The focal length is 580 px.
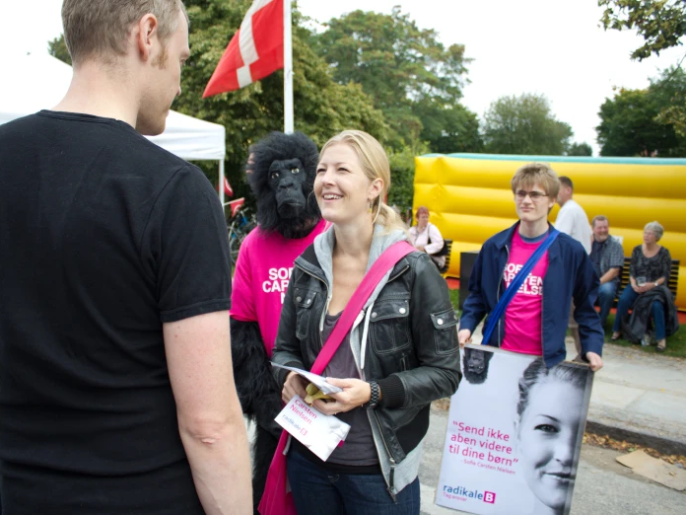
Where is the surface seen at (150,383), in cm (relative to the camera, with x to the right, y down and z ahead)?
(-38, 25, 115)

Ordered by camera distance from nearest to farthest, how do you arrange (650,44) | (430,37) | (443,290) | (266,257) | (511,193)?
1. (443,290)
2. (266,257)
3. (650,44)
4. (511,193)
5. (430,37)

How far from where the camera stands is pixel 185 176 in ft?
3.67

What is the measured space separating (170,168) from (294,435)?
1.11 metres

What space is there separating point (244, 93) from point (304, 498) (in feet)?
60.2

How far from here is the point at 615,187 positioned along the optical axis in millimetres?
9920

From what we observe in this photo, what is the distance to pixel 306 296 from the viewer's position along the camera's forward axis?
213 centimetres

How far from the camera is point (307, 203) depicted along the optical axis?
2696mm

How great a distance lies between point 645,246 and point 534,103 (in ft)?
159

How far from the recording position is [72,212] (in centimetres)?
106

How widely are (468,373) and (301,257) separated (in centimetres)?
155

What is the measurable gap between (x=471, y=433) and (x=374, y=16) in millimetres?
41970

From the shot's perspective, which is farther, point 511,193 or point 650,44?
point 511,193

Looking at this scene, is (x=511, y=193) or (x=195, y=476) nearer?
(x=195, y=476)

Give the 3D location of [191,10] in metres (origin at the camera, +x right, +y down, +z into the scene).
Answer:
(-5.35, -8.73, 20.48)

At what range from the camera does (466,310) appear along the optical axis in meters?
3.74

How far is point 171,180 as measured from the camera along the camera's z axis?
1.10 meters

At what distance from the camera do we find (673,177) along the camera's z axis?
365 inches

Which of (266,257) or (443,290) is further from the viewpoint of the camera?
(266,257)

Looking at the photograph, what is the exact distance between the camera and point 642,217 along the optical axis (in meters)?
9.69

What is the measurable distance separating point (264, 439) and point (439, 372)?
113 cm

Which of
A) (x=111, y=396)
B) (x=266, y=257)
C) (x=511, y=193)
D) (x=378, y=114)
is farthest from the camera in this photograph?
(x=378, y=114)

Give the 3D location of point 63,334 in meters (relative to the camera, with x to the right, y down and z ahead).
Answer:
(-0.54, 0.15, 1.10)
